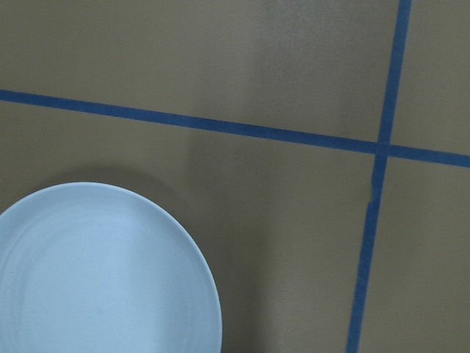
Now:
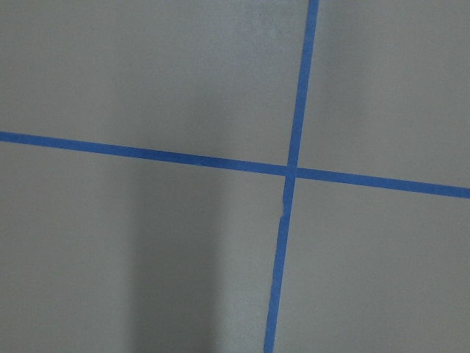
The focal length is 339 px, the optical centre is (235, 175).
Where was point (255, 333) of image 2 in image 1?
[333, 337]
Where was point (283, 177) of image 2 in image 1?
[374, 155]
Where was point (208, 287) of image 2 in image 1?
[280, 281]
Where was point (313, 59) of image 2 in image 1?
[411, 18]
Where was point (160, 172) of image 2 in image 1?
[229, 146]
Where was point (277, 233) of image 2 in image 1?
[363, 220]
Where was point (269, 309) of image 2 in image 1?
[352, 309]
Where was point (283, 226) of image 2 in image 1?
[370, 213]
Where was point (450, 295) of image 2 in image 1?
out of view
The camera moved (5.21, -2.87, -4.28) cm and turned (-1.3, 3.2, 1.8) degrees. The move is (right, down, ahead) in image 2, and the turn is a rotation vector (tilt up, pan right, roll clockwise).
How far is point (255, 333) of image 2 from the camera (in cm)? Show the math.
Same point in image 1: (333, 337)
Lens distortion: small
Corrected for the turn = (333, 337) rotated by (1.3, -3.2, -1.8) degrees = (317, 323)
Parallax in x = 317 - 255 = 62 px
Pixels from centre = 317 - 235 = 82 px
Depth = (focal length · move right - pixels from centre · move ahead) / parallax = (339 · 5.21 - 82 · (-4.28)) / 62 = (1766.19 - (-350.96)) / 62 = 2117.15 / 62 = 34.1 cm
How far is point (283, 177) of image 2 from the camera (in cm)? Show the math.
Same point in image 1: (374, 155)
Lens distortion: small
Corrected for the turn = (374, 155) rotated by (1.3, -3.2, -1.8) degrees = (352, 144)
Parallax in x = 352 - 283 = 69 px
Pixels from centre = 352 - 235 = 117 px
Depth = (focal length · move right - pixels from centre · move ahead) / parallax = (339 · 5.21 - 117 · (-4.28)) / 69 = (1766.19 - (-500.76)) / 69 = 2266.95 / 69 = 32.9 cm
